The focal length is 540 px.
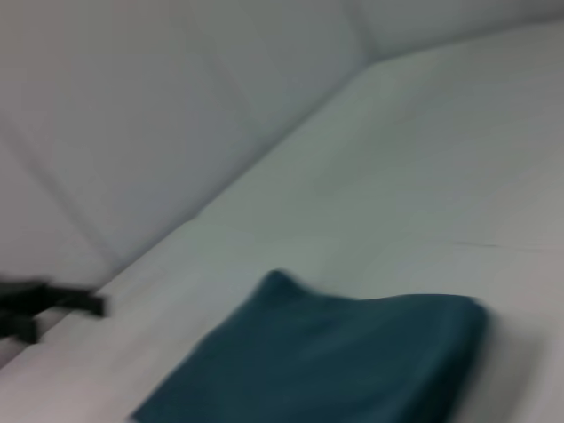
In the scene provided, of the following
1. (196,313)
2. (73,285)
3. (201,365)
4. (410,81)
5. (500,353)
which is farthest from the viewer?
(410,81)

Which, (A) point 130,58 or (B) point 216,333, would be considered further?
(A) point 130,58

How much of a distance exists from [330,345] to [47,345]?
1.690 ft

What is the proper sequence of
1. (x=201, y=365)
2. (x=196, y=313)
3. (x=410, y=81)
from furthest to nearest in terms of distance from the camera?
(x=410, y=81), (x=196, y=313), (x=201, y=365)

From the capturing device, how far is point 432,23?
1.088 metres

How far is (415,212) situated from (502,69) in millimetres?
384

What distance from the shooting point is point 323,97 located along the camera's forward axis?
1152mm

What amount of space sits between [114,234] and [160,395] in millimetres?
425

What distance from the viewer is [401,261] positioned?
55.0 cm

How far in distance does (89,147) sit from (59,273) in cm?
20.8

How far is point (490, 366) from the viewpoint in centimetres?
39.0

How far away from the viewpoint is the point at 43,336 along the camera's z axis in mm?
830

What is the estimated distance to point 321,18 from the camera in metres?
1.115

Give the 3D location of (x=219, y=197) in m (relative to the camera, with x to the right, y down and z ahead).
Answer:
(-0.117, -0.026, 1.012)

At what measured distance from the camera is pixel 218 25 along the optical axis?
3.237ft

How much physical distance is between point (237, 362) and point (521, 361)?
26.9cm

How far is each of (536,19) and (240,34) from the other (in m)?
0.528

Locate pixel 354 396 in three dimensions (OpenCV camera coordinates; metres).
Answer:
(0.058, 0.147, 0.428)

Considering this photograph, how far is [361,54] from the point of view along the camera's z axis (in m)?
1.192

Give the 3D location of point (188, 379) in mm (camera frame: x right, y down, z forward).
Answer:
(-94, 170, 546)

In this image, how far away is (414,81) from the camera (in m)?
1.022

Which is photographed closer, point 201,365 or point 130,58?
point 201,365

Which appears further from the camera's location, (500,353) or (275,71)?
(275,71)
